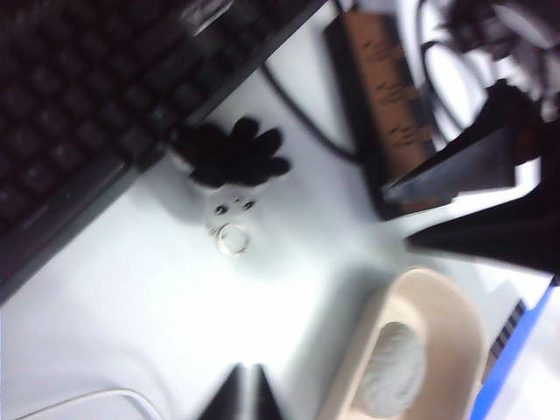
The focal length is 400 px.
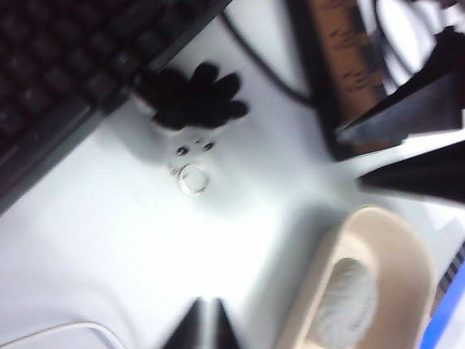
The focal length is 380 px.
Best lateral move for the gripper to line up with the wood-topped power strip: right.
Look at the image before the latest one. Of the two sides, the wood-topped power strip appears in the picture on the right.
